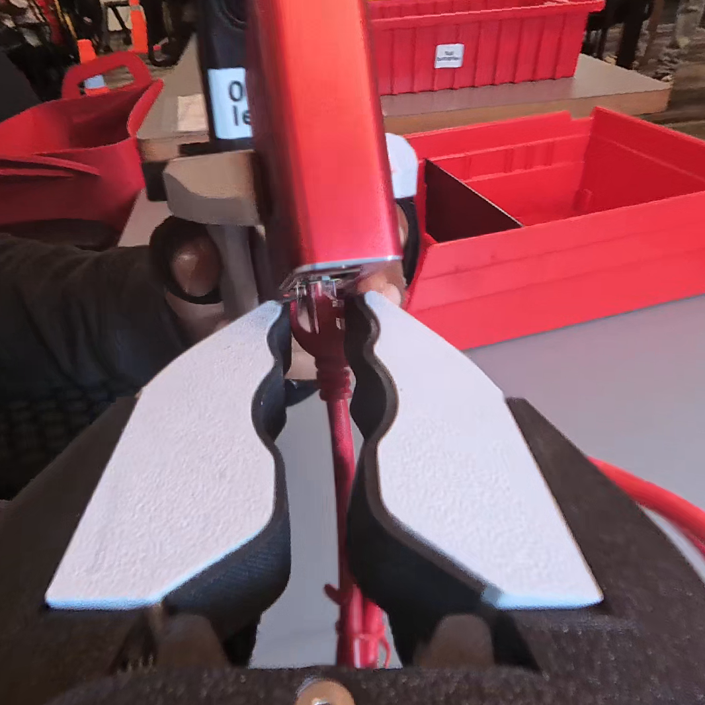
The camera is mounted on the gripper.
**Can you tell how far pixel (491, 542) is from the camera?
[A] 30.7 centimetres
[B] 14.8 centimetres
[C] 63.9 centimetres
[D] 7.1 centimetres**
[D]

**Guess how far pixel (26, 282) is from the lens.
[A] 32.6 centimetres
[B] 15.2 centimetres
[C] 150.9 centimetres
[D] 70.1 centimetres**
[A]

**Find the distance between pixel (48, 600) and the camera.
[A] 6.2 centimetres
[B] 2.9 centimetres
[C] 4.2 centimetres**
[A]

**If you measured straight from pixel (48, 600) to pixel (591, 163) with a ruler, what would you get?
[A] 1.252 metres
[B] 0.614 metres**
[B]

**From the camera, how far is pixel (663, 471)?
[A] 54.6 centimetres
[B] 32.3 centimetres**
[B]

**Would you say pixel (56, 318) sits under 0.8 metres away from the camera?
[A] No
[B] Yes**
[B]

